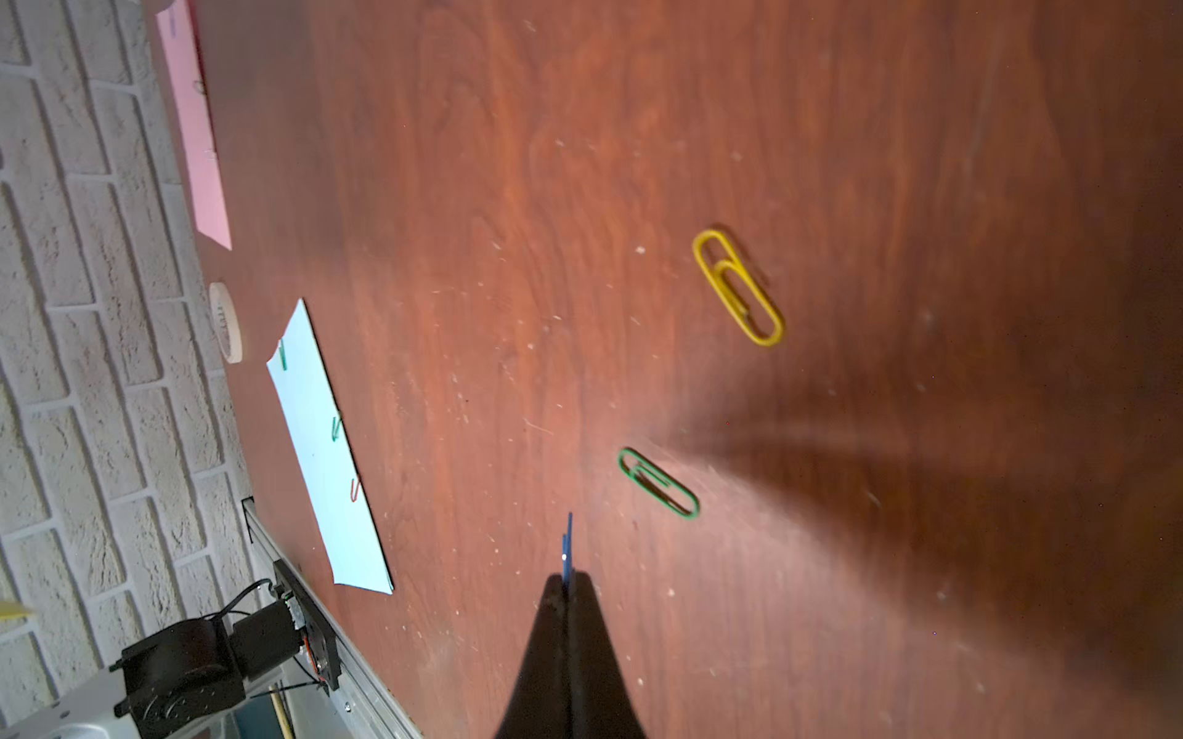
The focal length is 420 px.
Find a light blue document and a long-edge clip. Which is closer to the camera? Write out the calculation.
Light blue document: pixel (297, 367), depth ≈ 34.0 cm
Long-edge clip: pixel (729, 263), depth ≈ 9.6 cm
Comparison: 9.6 < 34.0
Closer to the camera: long-edge clip
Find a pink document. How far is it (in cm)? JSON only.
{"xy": [211, 217], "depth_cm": 45.4}
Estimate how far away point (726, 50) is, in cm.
8.9
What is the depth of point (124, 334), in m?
0.59
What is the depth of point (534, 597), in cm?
17.6
